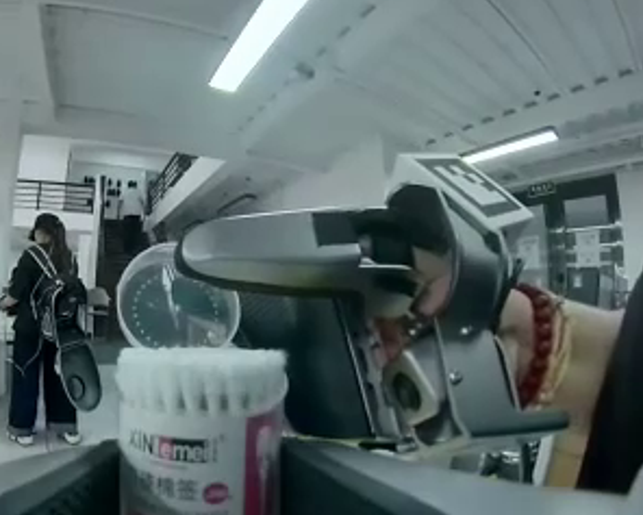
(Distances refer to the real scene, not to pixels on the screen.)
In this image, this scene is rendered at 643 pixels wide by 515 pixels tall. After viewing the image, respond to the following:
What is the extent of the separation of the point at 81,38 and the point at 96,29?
0.521 ft

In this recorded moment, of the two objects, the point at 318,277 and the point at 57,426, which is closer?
the point at 318,277

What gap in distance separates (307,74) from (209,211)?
407.2 centimetres

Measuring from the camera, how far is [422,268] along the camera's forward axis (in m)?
0.155

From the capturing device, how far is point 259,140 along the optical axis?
135.90 inches

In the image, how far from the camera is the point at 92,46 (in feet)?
5.943

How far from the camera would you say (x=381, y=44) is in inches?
85.28

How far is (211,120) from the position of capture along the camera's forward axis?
322.2 cm

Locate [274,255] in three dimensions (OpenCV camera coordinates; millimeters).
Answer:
(-18, -1, 130)

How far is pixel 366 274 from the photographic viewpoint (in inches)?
5.59

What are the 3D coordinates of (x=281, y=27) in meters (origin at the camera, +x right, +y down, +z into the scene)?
(-0.131, -1.224, 1.594)

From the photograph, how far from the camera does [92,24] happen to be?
63.79 inches

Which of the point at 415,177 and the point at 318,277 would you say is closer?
the point at 318,277

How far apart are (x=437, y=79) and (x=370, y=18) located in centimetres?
102.3

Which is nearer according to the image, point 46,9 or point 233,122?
point 46,9

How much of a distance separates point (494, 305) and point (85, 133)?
11.773 feet

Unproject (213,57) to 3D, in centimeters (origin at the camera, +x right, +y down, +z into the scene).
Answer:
(-72.6, -158.5, 228.0)

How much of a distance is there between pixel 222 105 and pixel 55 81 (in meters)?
1.583

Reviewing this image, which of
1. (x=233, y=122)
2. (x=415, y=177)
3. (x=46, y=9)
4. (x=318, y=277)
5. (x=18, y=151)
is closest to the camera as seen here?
(x=318, y=277)

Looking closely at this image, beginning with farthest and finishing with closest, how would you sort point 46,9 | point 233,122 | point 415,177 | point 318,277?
point 233,122 → point 46,9 → point 415,177 → point 318,277

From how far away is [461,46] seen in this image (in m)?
2.421

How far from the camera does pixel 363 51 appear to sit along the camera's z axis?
2.201m

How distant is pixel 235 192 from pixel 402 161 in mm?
5329
